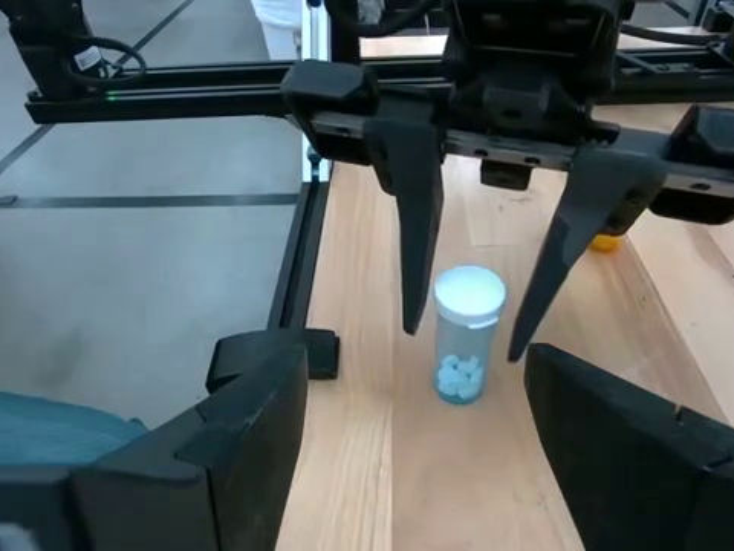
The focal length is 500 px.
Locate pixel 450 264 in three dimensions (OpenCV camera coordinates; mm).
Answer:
(47, -7, 281)

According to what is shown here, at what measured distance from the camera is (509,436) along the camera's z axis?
203 mm

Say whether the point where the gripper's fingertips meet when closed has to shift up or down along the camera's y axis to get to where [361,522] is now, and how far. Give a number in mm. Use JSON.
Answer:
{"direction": "down", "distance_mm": 72}

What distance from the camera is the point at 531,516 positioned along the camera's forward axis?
0.180 metres

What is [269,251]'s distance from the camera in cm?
160.4

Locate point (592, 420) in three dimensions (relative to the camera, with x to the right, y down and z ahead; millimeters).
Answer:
(36, 23, 79)

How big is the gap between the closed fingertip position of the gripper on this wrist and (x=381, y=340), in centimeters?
13.6

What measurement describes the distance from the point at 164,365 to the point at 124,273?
0.434 m

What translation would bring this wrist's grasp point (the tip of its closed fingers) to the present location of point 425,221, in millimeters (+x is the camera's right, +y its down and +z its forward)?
(11, -39, 76)

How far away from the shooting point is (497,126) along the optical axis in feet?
0.641

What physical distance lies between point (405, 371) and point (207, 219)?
1651mm

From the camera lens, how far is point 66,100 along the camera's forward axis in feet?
1.403

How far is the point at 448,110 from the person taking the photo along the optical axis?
0.200m

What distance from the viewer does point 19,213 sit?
1842 mm

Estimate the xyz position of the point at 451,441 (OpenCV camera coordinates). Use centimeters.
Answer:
(3.5, 6.8, 20.4)

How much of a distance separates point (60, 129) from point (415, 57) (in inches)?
97.02

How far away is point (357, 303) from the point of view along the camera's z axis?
263 mm

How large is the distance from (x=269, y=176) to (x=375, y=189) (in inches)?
65.92

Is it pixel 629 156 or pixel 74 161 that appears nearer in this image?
pixel 629 156

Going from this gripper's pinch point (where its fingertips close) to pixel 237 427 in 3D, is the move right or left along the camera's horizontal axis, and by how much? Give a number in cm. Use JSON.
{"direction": "left", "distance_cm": 2.8}

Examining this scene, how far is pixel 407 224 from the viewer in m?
0.187

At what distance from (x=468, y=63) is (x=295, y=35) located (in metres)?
1.984

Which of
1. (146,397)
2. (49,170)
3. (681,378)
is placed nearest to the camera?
(681,378)

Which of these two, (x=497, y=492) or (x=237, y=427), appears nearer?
(x=237, y=427)

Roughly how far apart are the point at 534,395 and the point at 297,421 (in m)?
0.048

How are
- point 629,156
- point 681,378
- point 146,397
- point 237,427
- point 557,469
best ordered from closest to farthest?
point 237,427
point 557,469
point 629,156
point 681,378
point 146,397

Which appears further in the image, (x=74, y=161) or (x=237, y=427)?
(x=74, y=161)
